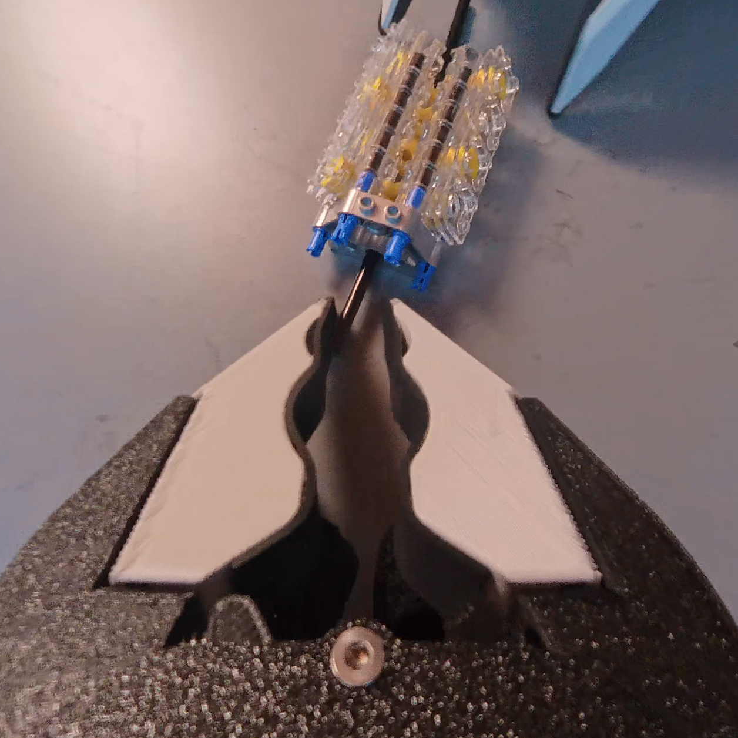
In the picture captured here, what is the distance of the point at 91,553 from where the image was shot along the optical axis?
0.220 feet

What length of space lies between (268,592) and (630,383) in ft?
0.424

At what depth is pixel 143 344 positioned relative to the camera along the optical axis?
0.502 feet

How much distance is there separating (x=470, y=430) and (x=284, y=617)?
0.283 feet

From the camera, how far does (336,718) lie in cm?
4.8

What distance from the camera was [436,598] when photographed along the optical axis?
75 mm

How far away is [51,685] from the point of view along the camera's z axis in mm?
54

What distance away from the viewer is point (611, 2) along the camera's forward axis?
0.463ft

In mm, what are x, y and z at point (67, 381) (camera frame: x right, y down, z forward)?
(-97, 4, 150)

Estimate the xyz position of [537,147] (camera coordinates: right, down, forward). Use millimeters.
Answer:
(60, -80, 169)

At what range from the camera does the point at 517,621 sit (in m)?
0.063

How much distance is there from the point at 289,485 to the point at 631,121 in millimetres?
181

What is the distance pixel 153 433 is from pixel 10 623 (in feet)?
0.113

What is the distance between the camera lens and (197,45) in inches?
7.03

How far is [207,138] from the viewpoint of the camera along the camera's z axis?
17.0cm

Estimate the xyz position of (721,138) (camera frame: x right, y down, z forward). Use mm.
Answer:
(127, -83, 170)
